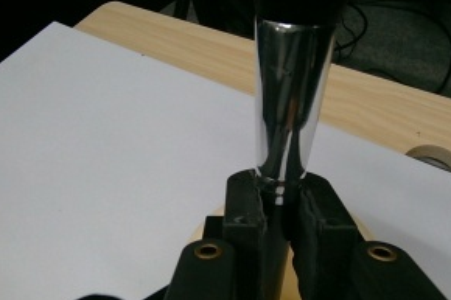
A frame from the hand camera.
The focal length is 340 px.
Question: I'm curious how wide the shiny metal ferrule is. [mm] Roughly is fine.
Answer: 15 millimetres

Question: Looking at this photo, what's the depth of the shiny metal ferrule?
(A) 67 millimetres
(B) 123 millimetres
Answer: (A)

